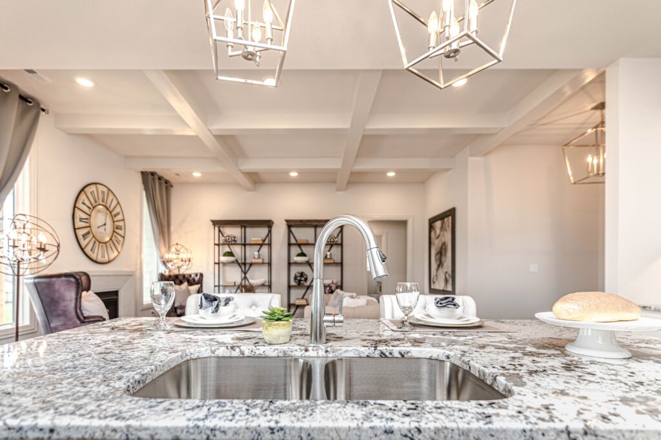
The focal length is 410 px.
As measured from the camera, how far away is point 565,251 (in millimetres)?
4891

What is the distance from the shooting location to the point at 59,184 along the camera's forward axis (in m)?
4.18

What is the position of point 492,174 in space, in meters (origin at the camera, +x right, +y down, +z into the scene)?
(2.00, -0.56, 5.02)

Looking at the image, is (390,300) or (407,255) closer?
(390,300)

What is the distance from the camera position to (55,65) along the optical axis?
103 inches

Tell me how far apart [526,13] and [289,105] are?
7.39 ft

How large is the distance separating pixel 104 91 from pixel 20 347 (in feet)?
10.3

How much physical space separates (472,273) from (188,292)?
3890mm

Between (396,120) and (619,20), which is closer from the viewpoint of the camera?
(619,20)

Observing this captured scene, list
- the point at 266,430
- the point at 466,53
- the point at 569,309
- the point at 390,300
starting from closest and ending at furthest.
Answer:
the point at 266,430
the point at 569,309
the point at 390,300
the point at 466,53

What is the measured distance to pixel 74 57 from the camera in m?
2.51

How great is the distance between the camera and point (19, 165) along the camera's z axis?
3426 mm

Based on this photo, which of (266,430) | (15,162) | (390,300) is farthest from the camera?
(15,162)

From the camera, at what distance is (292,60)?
8.34ft

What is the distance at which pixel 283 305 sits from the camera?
7375mm

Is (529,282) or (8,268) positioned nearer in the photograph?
(8,268)

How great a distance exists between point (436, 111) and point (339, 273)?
154 inches

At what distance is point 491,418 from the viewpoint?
597 mm

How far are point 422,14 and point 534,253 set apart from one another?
12.4ft

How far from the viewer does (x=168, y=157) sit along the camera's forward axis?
18.7ft

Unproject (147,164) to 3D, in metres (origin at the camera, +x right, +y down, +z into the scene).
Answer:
(-2.55, -0.77, 5.66)

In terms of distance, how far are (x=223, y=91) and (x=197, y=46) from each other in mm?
1131

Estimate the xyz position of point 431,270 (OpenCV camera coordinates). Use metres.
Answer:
(1.65, 0.82, 6.64)
